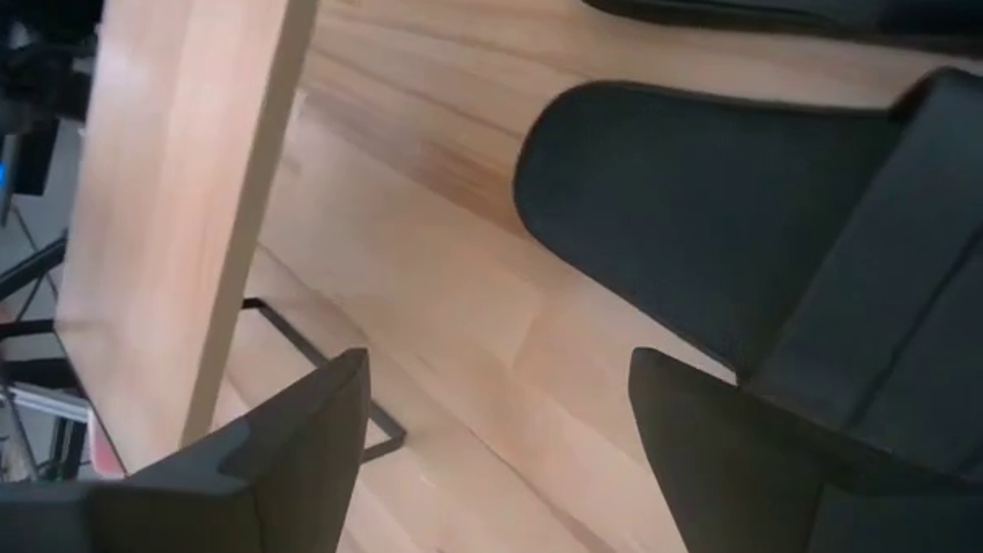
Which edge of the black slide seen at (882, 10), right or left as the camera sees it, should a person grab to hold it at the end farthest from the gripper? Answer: Right
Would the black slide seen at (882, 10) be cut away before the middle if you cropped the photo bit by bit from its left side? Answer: No
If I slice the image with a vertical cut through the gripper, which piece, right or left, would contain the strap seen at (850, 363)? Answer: Right
